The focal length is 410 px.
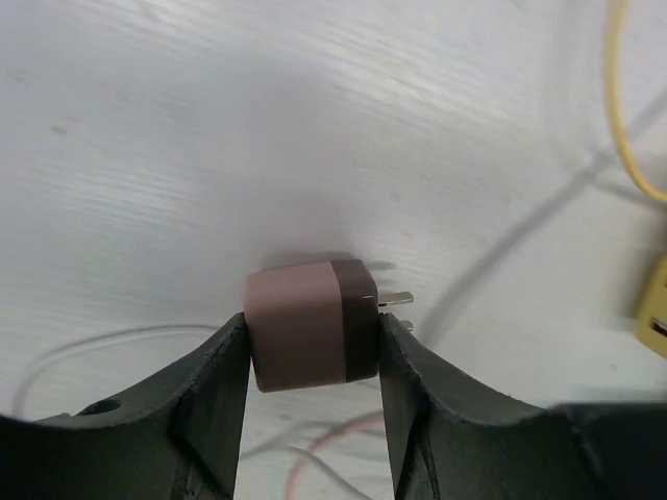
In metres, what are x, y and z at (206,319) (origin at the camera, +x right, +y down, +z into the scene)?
(-0.054, 0.027, 0.165)

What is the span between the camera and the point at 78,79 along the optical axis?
131mm

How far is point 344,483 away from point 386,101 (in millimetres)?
181

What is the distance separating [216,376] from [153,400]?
0.020 m

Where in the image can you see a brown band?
(310, 326)

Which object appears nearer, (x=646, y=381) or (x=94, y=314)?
(x=94, y=314)

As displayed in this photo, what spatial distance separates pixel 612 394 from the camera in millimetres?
200

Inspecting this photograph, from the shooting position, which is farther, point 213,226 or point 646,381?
point 646,381

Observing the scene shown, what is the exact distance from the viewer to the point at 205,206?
0.489 ft

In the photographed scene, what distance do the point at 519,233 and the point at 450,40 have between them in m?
0.079

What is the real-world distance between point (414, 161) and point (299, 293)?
6.4 centimetres

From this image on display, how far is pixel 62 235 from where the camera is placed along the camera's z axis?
148 millimetres

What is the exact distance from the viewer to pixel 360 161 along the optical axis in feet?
0.488

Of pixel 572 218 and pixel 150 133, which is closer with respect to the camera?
pixel 150 133

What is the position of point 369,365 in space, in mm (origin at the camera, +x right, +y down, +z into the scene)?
(10, 39, 142)

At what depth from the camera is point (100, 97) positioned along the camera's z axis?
0.438ft

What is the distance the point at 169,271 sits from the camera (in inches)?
6.15

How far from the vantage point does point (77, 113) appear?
135 mm
